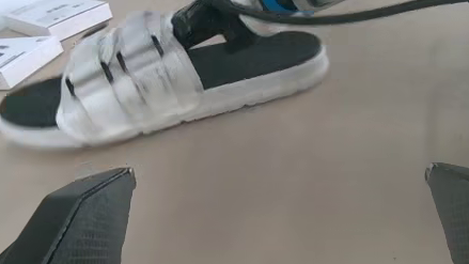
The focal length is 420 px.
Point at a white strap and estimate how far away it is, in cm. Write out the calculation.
Pixel: (130, 76)
Edges: (57, 116), (184, 50)
Size in pixels = sqrt((184 - 57)^2 + (116 - 50)^2) = 143 px
True size: about 9.9 cm
Distance = focal length * true size / size in pixels = 420 * 9.9 / 143 = 29.1 cm
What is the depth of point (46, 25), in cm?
55.5
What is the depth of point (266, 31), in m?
0.301
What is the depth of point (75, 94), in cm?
28.7
